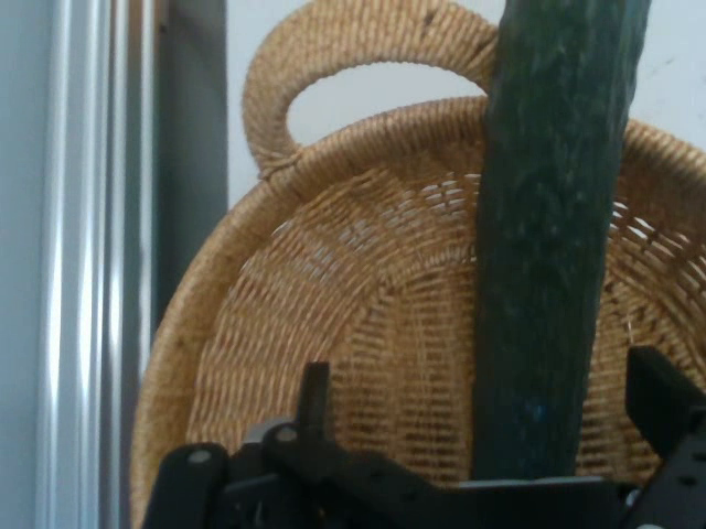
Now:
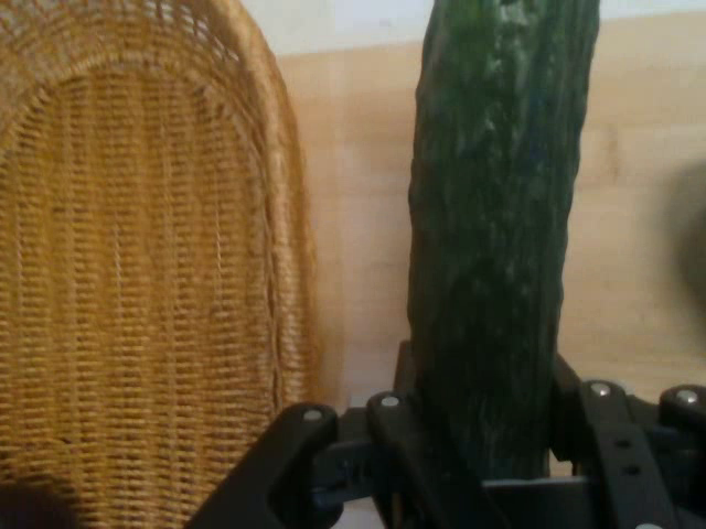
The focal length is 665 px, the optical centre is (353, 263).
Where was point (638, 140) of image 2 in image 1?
out of view
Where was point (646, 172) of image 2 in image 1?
out of view
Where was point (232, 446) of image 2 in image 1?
out of view
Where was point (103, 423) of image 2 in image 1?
out of view
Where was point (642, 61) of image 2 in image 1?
out of view
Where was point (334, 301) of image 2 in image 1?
out of view
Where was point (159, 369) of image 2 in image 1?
out of view
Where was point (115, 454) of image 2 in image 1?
out of view
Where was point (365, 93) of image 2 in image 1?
out of view
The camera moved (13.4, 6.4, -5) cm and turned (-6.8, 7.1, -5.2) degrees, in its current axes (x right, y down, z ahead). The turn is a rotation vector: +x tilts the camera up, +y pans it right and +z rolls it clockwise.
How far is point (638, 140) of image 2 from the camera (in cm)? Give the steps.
In image 1: out of view, so can't triangulate
Depth by eye ≈ 27.0 cm
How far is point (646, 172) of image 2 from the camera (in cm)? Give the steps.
In image 1: out of view, so can't triangulate
Depth by eye ≈ 26.9 cm
